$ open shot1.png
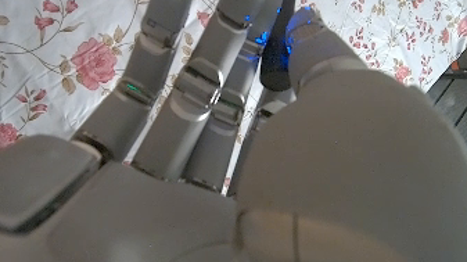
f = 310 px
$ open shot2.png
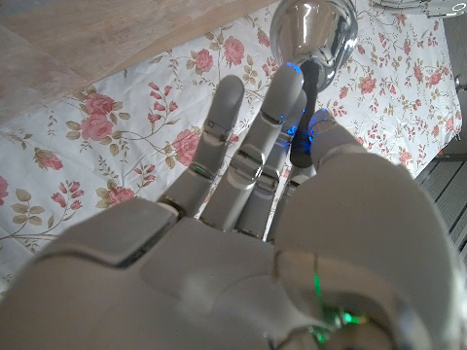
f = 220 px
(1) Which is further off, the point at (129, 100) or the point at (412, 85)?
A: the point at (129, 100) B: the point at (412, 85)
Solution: B
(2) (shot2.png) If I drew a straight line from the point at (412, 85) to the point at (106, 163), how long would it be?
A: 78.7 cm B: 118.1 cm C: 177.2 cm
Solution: B
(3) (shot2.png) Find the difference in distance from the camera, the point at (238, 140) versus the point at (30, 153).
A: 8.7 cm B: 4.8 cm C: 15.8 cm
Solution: C
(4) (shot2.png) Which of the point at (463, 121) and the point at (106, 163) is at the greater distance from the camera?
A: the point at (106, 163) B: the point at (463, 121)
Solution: B
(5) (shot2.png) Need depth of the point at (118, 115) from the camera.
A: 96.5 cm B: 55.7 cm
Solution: B
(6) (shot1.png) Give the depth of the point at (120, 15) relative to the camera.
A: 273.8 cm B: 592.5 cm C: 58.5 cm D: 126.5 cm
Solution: C
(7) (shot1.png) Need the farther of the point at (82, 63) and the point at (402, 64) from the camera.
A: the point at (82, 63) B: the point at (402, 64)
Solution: B
